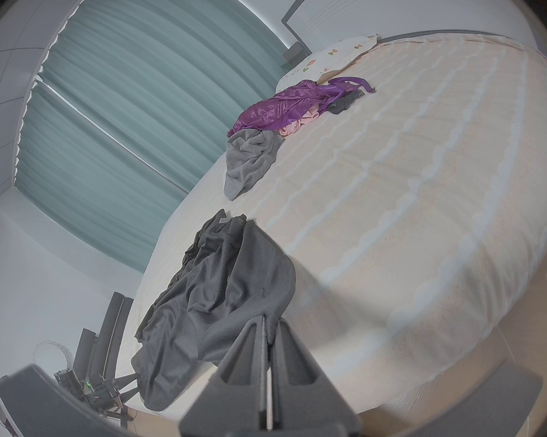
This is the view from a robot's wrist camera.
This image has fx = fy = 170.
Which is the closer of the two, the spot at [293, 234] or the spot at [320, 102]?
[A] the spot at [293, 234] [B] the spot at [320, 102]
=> [A] the spot at [293, 234]
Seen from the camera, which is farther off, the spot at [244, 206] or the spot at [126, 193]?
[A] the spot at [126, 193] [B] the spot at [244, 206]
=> [A] the spot at [126, 193]
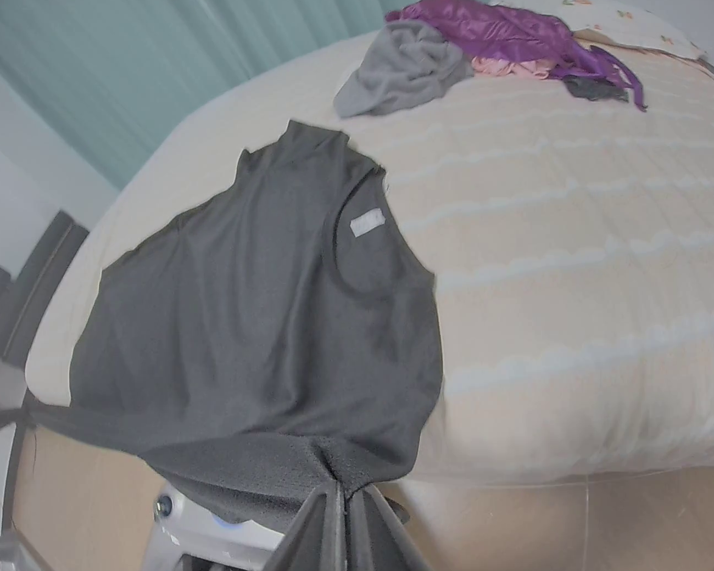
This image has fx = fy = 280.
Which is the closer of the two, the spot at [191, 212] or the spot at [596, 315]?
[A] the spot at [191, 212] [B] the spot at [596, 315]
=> [B] the spot at [596, 315]
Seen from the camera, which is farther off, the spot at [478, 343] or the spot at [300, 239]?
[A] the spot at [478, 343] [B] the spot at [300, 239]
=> [B] the spot at [300, 239]
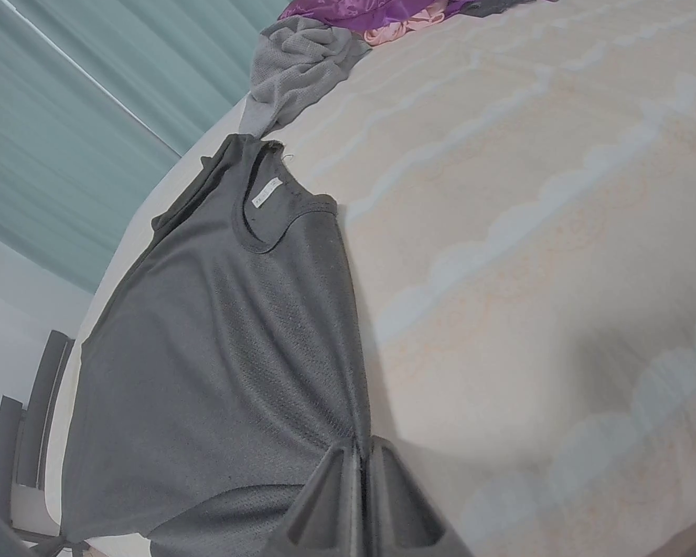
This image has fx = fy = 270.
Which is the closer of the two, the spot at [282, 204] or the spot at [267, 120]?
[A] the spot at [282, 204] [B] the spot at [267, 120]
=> [A] the spot at [282, 204]
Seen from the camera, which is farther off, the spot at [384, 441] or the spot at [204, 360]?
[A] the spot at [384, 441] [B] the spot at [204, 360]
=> [B] the spot at [204, 360]
